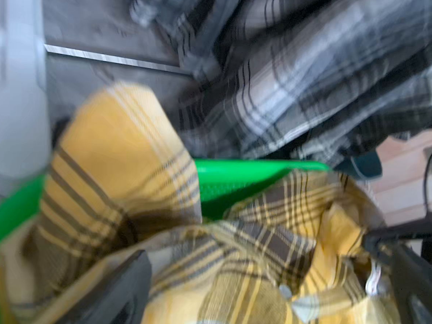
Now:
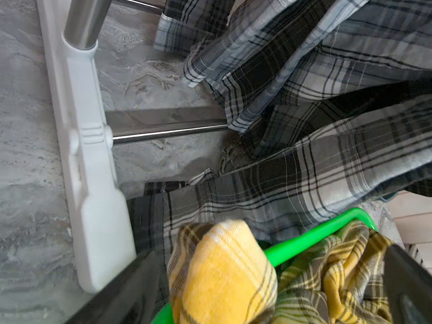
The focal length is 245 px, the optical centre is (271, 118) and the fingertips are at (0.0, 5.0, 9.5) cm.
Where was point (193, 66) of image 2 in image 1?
out of view
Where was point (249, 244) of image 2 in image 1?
[156, 115]
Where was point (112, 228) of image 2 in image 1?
[26, 119]
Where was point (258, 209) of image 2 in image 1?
[201, 137]
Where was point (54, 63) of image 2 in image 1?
out of view
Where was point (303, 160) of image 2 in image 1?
[242, 77]
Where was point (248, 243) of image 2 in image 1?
[154, 113]
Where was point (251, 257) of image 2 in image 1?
[157, 127]
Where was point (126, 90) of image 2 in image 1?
[78, 27]
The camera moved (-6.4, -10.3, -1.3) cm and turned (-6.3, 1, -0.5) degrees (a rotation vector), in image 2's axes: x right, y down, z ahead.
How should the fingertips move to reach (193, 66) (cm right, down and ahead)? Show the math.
Match in image 1: out of view, so can't triangulate
Depth by eye ≈ 27.2 cm
Right of the camera ≈ -8.6 cm
Down from the camera ≈ -5.4 cm
Offset = (right, down, depth) − fingertips = (-8.6, -5.4, 27.2) − (0.0, 5.0, 9.5) = (-8.6, -10.4, 17.7) cm
If I closed now, would that point be between the fingertips? no
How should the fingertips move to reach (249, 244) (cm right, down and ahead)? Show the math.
Match in image 1: (156, 115)
Lens distortion: small
With the camera's turn undone = (156, 115) rotated by (6.3, -1, 0.5) degrees = (150, 87)
Parallax in y = 87 − 244 = -157 px
Pixels from centre = 87 − 118 = -31 px
Depth = (focal length × move down − pixels from centre × move ahead) / parallax = (245 × (-10.3) − (-31) × (-1.3)) / (-157) = (-2523.5 − 40.3) / (-157) = -2563.8 / (-157) = 16.3 cm
Right of the camera ≈ -1.4 cm
Down from the camera ≈ 7.9 cm
Offset = (right, down, depth) − fingertips = (-1.4, 7.9, 16.3) − (0.0, 5.0, 9.5) = (-1.4, 2.9, 6.8) cm
If I closed now, would that point be between the fingertips? no
